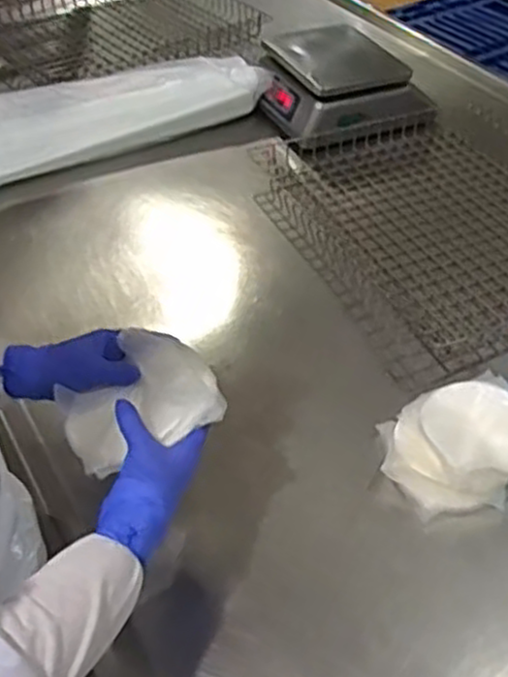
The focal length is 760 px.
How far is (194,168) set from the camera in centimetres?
126.3

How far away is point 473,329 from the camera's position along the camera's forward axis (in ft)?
3.13

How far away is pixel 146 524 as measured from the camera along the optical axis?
600 mm

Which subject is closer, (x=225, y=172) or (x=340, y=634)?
(x=340, y=634)

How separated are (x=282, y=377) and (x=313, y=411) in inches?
2.53

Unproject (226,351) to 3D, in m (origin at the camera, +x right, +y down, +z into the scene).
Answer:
(-0.034, 0.015, 0.941)

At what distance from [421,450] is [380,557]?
0.380 ft

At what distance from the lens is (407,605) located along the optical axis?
715 millimetres

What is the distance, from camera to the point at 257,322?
98.7cm

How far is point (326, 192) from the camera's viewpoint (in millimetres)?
1172

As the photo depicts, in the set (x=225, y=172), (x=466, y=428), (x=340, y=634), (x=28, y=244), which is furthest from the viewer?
(x=225, y=172)

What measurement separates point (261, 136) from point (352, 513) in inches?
29.17

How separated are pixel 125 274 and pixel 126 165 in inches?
10.05

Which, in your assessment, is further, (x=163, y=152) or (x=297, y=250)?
(x=163, y=152)

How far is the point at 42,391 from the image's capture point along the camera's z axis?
2.404ft

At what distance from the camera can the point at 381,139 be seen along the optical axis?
50.73 inches

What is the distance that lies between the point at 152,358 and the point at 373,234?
48.3 cm

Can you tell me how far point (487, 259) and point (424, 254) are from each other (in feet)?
0.30

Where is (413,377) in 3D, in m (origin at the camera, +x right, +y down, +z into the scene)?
(0.196, 0.047, 0.925)

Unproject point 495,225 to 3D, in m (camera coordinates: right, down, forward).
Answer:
(0.367, -0.172, 1.135)

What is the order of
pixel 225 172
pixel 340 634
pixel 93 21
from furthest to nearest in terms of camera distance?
pixel 93 21, pixel 225 172, pixel 340 634

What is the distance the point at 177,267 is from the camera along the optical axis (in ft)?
3.57

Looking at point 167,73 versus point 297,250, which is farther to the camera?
point 167,73
